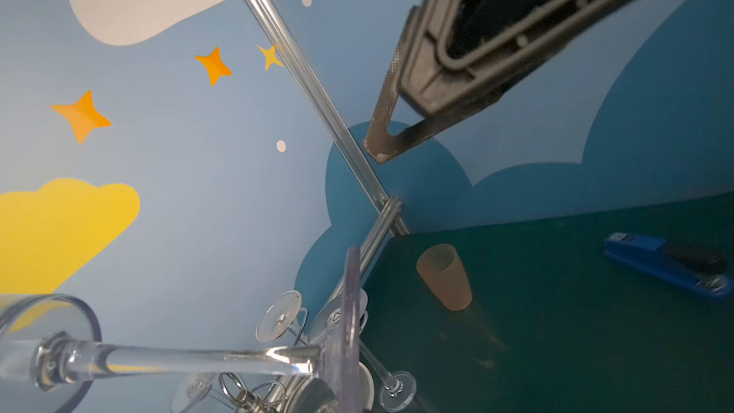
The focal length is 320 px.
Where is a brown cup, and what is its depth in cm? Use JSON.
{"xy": [440, 267], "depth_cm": 63.4}
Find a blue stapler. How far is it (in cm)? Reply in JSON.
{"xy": [686, 265], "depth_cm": 43.1}
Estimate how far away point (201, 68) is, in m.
0.63
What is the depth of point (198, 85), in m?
0.62
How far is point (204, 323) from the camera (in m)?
0.61
